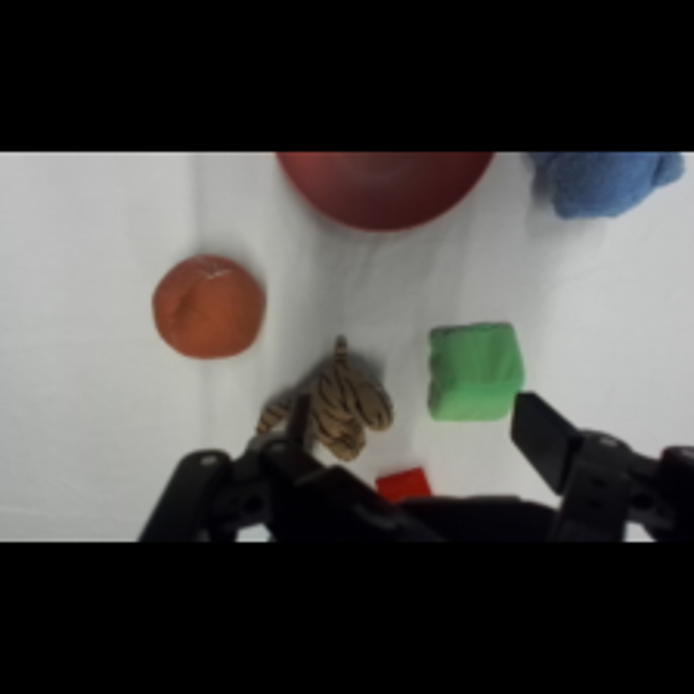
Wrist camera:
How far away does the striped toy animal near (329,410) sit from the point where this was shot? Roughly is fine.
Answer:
About 0.35 m.
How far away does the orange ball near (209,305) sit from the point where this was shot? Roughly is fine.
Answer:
About 0.31 m.
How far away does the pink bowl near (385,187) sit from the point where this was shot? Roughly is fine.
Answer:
About 0.34 m.
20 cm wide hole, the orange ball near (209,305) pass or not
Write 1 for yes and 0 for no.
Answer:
1
